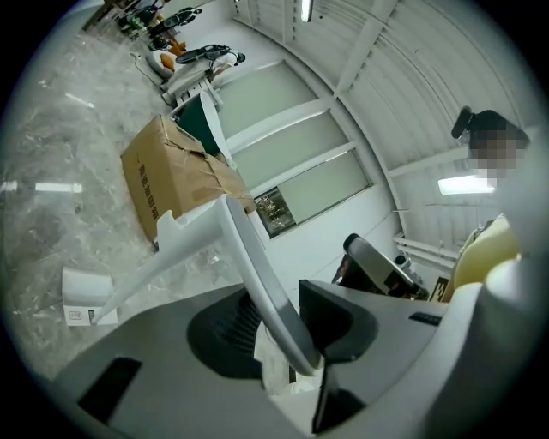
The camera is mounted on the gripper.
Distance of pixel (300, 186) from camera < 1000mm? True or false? False
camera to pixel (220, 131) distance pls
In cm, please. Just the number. 174.4
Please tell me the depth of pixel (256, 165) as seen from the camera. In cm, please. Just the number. 201.9
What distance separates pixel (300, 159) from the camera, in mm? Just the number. 1992
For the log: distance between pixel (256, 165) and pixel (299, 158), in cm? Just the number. 72.6
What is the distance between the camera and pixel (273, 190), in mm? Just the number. 2069
